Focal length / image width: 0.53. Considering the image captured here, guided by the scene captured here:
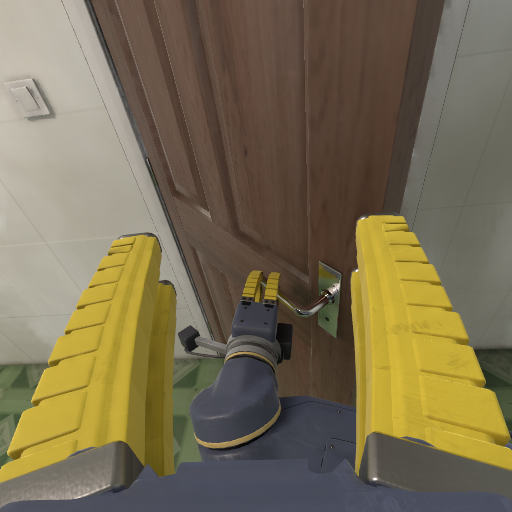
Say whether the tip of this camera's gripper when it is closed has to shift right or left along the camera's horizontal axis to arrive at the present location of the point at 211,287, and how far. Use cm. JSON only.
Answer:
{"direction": "left", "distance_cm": 16.3}

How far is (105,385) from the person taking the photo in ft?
0.23

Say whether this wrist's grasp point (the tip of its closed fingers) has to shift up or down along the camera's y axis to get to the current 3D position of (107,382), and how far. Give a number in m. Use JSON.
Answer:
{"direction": "down", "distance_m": 0.028}

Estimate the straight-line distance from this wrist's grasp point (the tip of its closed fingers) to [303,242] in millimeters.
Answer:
317

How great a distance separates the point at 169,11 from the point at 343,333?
571 millimetres

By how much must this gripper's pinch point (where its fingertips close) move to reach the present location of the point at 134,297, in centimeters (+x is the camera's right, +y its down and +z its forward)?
(-4.4, 1.1, -4.8)

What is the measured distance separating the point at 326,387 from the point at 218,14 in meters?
0.68

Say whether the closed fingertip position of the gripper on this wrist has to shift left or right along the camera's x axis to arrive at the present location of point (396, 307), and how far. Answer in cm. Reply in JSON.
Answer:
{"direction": "right", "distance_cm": 3.9}

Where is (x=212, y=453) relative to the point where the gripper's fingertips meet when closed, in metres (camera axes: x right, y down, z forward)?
(-0.040, 0.171, 0.103)

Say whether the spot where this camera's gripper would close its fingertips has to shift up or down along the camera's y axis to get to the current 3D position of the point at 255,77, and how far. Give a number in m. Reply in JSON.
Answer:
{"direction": "up", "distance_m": 0.228}

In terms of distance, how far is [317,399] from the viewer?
0.981 ft

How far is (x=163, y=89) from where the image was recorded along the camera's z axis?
57.9 cm

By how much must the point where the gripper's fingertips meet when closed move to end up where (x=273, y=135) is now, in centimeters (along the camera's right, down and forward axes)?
(2.2, -16.6, 23.3)

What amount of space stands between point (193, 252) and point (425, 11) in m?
0.88

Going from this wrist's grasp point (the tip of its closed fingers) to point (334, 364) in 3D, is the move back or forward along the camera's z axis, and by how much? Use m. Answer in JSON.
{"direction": "forward", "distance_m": 0.395}

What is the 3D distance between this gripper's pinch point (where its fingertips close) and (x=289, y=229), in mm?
318

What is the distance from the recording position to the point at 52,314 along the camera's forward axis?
4.478ft

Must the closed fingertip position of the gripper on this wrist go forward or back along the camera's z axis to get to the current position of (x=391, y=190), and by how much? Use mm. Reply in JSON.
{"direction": "forward", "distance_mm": 141}

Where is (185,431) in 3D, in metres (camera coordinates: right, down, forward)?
(-0.317, 0.788, 1.271)

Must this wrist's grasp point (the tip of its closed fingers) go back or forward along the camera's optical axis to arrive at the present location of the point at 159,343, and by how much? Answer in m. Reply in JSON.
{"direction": "back", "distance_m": 0.028}
